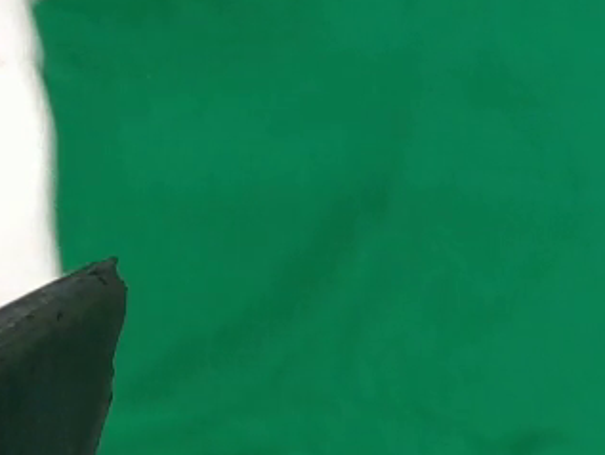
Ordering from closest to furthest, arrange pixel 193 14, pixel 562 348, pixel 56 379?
pixel 56 379 < pixel 193 14 < pixel 562 348

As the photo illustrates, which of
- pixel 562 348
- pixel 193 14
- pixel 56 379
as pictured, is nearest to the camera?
pixel 56 379

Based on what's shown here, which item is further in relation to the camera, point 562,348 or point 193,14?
point 562,348

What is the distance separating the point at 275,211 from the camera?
31.6 cm

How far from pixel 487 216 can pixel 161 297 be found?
0.13m

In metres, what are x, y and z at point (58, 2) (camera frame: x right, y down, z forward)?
(-0.084, -0.079, 0.294)

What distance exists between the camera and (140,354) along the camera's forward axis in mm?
314

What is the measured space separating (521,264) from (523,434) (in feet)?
0.24

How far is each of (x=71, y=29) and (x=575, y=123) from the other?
20.2cm

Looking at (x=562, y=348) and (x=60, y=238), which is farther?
(x=562, y=348)

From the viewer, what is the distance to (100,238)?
307 millimetres

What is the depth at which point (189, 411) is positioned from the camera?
32.0 cm

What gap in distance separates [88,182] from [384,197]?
11.0 centimetres

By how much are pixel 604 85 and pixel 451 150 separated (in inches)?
3.00

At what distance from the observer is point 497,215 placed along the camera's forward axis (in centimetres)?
33.4

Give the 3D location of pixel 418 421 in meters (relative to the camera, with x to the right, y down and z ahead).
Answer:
(0.048, 0.078, 0.338)

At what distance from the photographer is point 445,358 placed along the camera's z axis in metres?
0.34

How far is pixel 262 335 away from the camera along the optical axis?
0.32 m

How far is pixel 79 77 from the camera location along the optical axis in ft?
0.98

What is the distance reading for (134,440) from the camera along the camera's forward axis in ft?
1.04

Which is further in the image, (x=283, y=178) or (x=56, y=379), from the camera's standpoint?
(x=283, y=178)

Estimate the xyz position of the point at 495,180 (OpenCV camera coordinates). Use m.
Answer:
(0.080, -0.019, 0.332)

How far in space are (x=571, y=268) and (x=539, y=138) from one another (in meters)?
0.06
